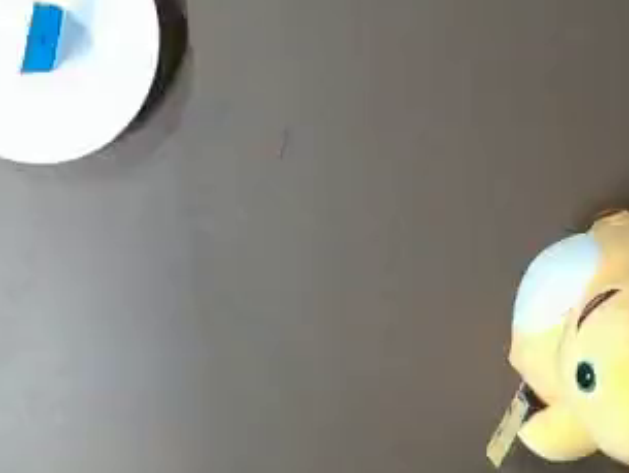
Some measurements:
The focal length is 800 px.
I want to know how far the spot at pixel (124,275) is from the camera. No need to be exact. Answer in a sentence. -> Looking through the camera, the spot at pixel (124,275) is about 0.63 metres away.
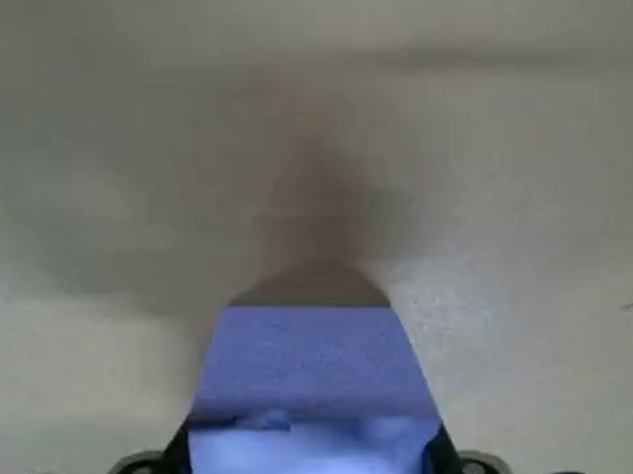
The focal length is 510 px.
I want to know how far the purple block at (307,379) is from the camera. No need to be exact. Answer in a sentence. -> Looking through the camera, the purple block at (307,379) is about 0.13 metres away.
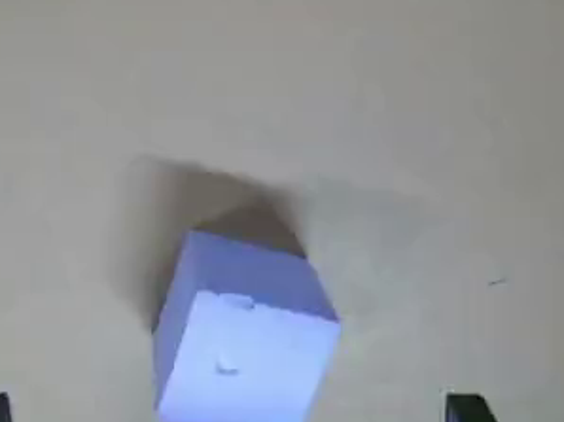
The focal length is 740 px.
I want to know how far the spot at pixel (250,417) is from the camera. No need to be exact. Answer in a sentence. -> Looking through the camera, the spot at pixel (250,417) is about 0.30 metres away.
